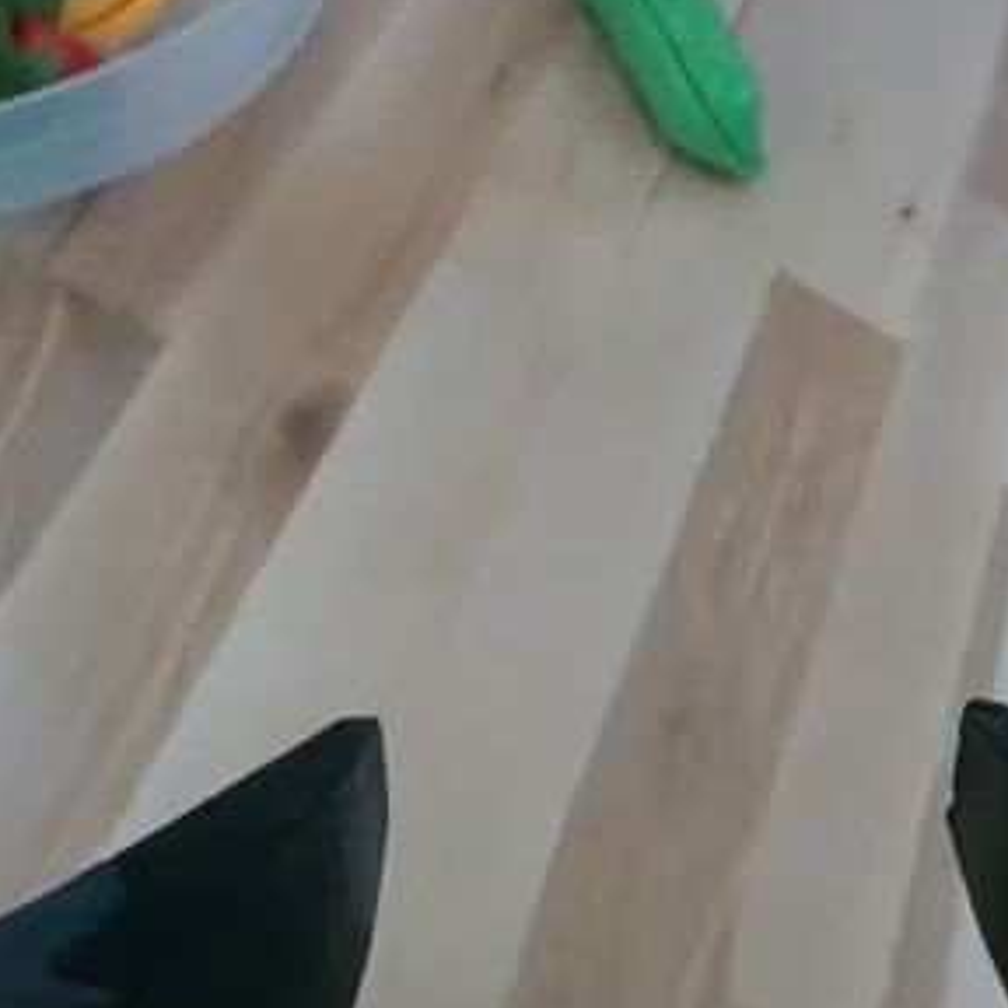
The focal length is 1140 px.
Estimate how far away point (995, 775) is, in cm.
9.5
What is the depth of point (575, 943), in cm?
25.3
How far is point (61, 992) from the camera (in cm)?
5.8
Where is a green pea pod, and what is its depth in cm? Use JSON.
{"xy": [659, 12], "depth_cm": 31.9}
